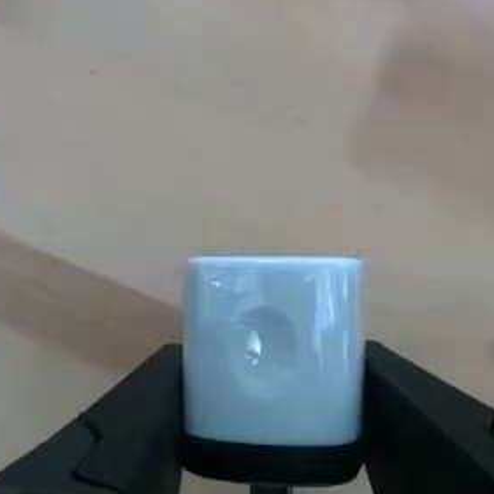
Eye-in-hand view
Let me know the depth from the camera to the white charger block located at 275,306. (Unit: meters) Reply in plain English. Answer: The z-distance from the camera to the white charger block located at 275,306 is 0.088 m.
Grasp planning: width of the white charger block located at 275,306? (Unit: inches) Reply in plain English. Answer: The white charger block located at 275,306 has a width of 1.1 in.
